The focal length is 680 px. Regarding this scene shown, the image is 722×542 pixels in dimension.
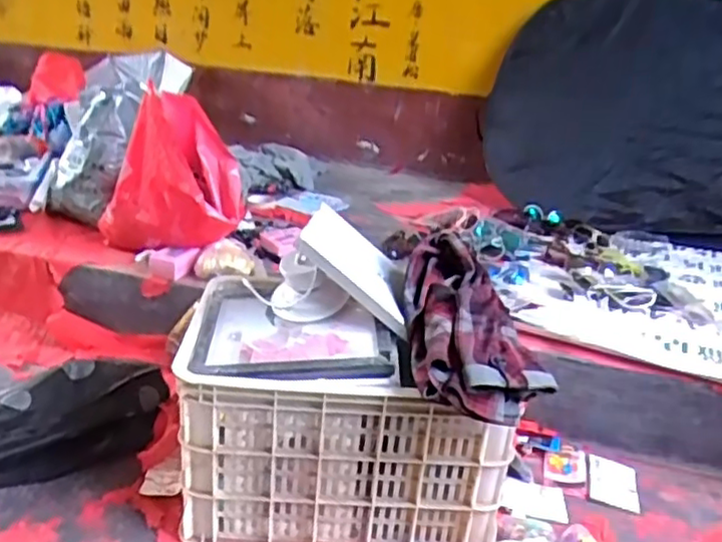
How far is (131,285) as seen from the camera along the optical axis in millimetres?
1576

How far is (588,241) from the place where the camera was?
1948 mm

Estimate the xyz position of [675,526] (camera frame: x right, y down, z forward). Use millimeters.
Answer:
(555, 450, 1194)

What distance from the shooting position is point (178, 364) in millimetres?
957

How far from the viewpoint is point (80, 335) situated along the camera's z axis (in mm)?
1619

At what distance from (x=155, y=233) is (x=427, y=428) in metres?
0.921

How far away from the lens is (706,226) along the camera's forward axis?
6.622 ft

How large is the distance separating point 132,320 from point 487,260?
904mm

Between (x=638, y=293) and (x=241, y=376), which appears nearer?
(x=241, y=376)

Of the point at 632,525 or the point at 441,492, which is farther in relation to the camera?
the point at 632,525

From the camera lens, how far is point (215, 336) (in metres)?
1.054

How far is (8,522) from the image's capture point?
3.493 feet

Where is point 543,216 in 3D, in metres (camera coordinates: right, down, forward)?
(0.579, -0.174, 2.153)

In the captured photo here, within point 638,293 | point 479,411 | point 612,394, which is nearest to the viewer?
point 479,411

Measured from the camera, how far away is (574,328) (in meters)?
1.419

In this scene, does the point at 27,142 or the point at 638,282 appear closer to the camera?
the point at 638,282

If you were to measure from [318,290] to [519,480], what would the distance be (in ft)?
1.741

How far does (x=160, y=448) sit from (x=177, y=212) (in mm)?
563

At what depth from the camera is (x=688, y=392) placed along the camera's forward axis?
4.207 ft

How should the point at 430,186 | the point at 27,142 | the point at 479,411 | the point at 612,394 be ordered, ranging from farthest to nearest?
the point at 430,186 > the point at 27,142 > the point at 612,394 > the point at 479,411

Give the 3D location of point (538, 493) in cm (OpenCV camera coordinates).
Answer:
(32.0, 39.9, 121.6)

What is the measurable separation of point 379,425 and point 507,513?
348 mm

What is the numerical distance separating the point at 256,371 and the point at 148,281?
726 millimetres
